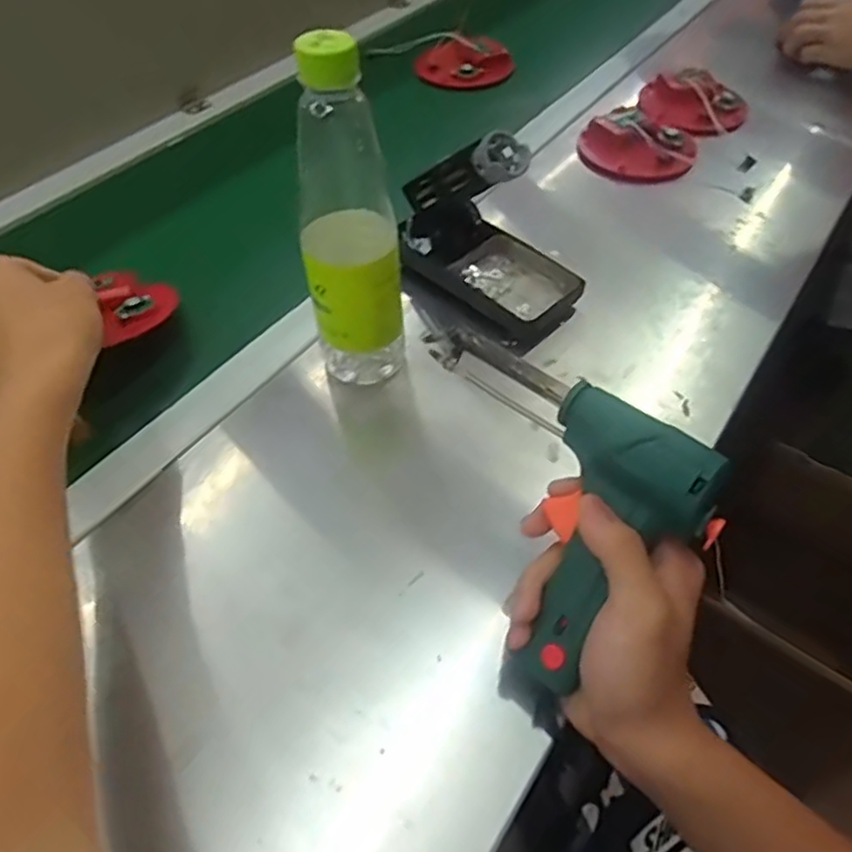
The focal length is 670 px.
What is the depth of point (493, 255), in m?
0.503
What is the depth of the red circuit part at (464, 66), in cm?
85.4
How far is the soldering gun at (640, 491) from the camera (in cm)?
37.4
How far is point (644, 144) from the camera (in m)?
0.701
